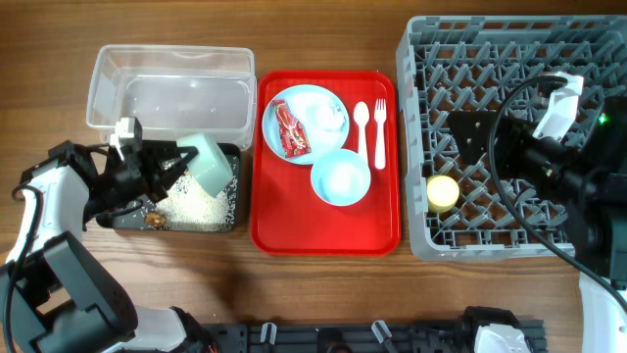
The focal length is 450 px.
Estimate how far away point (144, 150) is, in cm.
70.3
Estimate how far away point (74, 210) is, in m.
0.541
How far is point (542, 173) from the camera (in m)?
0.492
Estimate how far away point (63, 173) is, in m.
0.572
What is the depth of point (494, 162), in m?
0.516
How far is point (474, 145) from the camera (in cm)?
51.5
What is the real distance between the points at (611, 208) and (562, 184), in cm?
7.6
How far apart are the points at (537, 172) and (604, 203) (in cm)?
8.0
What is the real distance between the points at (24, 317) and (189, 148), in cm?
36.1
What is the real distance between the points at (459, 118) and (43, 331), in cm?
51.1
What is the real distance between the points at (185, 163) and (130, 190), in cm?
9.2
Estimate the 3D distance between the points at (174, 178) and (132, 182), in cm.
6.5
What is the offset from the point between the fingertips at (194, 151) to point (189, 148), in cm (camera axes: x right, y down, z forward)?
-0.7, -0.5, -0.4
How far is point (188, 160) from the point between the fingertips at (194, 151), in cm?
2.1
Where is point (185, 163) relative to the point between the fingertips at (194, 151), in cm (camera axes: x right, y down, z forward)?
-1.0, 2.0, -1.6
